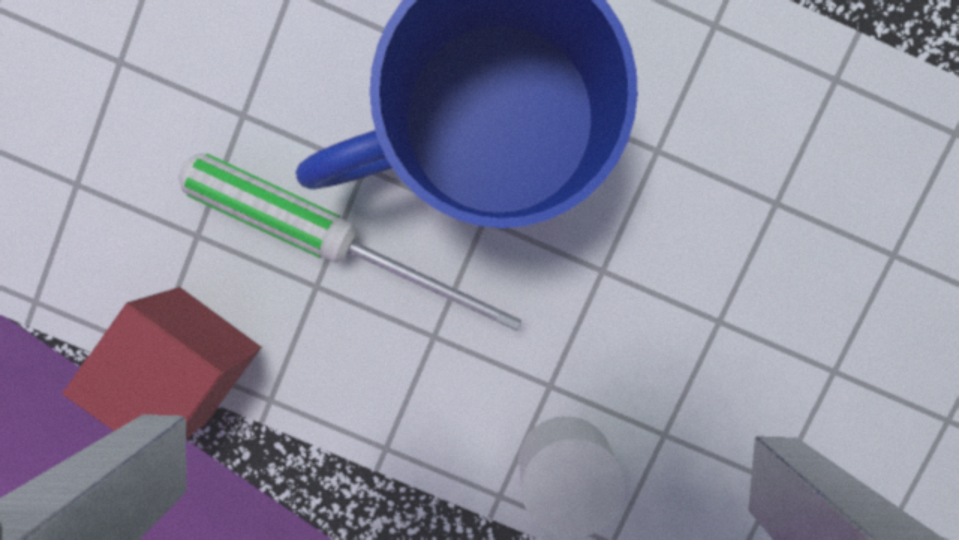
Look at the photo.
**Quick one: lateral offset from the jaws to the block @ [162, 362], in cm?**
Left by 12 cm.

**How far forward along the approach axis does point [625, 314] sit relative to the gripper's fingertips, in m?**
0.17 m.

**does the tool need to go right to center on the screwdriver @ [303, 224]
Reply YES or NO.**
NO.

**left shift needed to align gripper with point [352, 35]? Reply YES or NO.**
YES.

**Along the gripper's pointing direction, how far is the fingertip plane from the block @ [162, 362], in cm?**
13 cm.

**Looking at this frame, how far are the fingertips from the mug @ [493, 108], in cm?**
19 cm.

